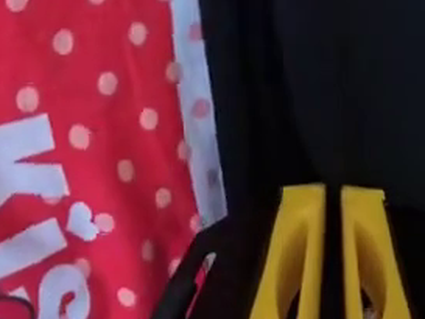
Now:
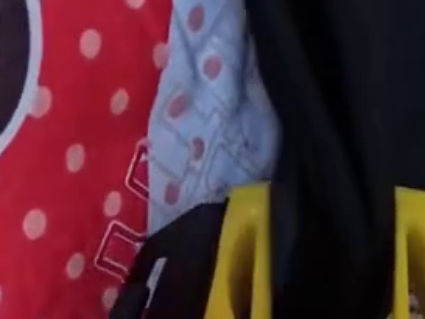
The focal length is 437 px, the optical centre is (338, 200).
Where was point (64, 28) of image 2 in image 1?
out of view
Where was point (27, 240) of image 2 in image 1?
out of view
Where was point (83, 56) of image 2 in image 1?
out of view
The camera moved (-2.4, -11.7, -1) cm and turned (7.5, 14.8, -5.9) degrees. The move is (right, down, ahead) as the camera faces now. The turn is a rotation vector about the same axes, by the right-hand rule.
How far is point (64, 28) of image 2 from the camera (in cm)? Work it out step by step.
Match in image 1: out of view, so can't triangulate
Depth ~ 9.5 cm
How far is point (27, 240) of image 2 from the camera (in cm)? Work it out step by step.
Match in image 1: out of view, so can't triangulate
Depth ~ 9.8 cm
